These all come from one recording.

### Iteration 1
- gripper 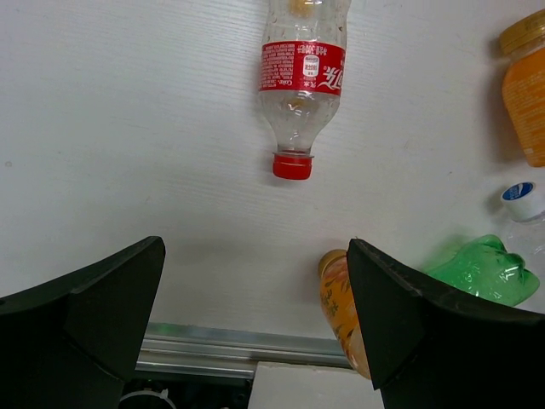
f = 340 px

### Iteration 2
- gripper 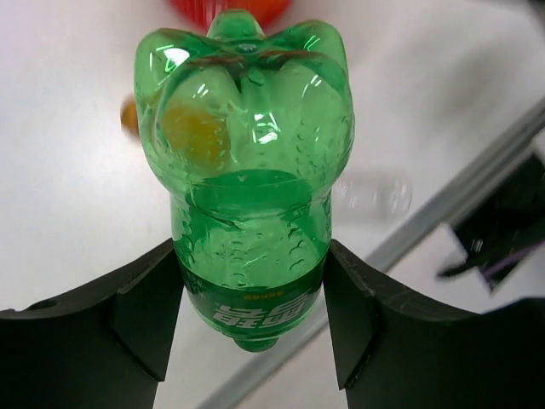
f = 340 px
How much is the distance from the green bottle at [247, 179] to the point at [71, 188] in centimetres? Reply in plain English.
They're about 35.4cm apart.
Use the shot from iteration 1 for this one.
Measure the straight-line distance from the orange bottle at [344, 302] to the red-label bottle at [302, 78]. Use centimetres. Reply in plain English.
Close to 15.0cm.
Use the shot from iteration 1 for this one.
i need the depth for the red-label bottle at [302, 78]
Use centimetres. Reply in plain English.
About 21.7cm from the camera.
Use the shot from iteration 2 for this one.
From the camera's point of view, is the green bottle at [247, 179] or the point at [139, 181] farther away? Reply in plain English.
The point at [139, 181] is the farther one.
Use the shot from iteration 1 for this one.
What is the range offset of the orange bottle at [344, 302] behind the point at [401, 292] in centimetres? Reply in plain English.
About 13.3cm further away.
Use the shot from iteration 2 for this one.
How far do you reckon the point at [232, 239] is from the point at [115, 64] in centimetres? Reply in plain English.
roughly 37.2cm
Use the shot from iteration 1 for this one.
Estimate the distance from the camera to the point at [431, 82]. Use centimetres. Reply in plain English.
Maybe 28.8cm.
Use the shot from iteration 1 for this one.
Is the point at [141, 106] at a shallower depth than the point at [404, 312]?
No.
